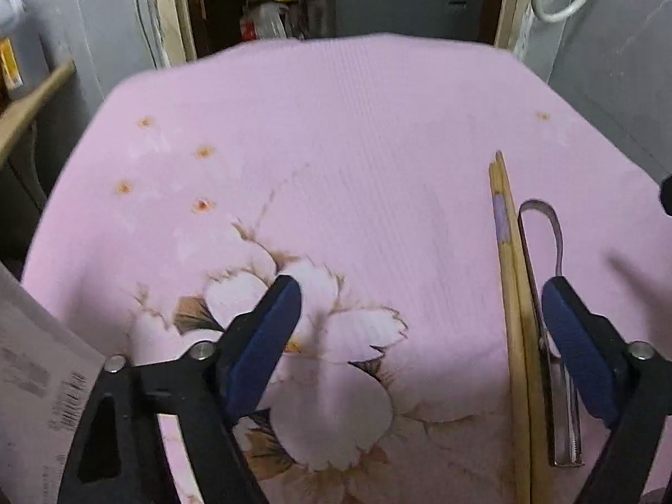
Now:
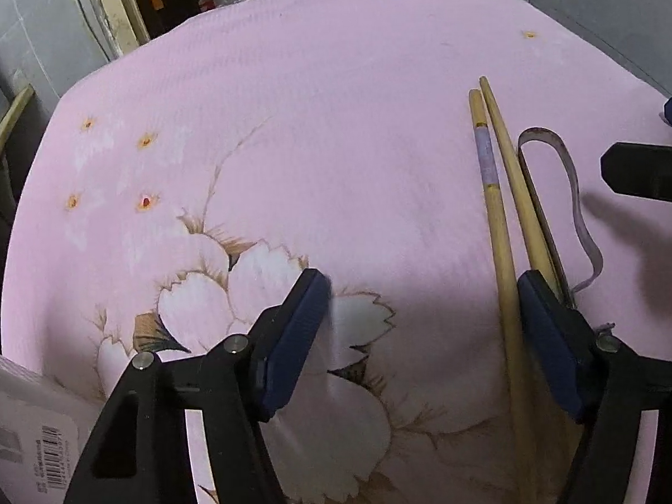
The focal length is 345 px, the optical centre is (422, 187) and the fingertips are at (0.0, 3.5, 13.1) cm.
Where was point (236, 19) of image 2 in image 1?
[291, 58]
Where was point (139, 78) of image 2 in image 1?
[198, 92]
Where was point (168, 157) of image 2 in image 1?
[225, 171]
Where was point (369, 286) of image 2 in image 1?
[391, 304]
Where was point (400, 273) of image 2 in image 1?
[417, 298]
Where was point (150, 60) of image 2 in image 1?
[209, 77]
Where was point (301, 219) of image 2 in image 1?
[340, 245]
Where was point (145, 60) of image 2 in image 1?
[204, 76]
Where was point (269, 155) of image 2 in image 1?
[317, 187]
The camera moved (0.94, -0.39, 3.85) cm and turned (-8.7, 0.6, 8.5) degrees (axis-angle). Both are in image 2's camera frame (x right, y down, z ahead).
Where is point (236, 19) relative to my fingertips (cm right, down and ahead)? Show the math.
In image 1: (291, 58)
Lens distortion: too large to triangulate
Depth ≈ 22.3 cm
Right of the camera ≈ -14.9 cm
Down from the camera ≈ -13.5 cm
From the fingertips = (right, down, depth) - fingertips = (-14.9, -13.5, 22.3) - (0.0, 3.5, 13.1) = (-14.9, -17.0, 9.2) cm
Is that point where the fingertips would close? no
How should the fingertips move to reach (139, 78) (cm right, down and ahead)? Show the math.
In image 1: (198, 92)
Lens distortion: too large to triangulate
Depth ≈ 18.3 cm
Right of the camera ≈ -21.2 cm
Down from the camera ≈ -8.2 cm
From the fingertips = (right, down, depth) - fingertips = (-21.2, -8.2, 18.3) - (0.0, 3.5, 13.1) = (-21.2, -11.7, 5.2) cm
Is that point where the fingertips would close? no
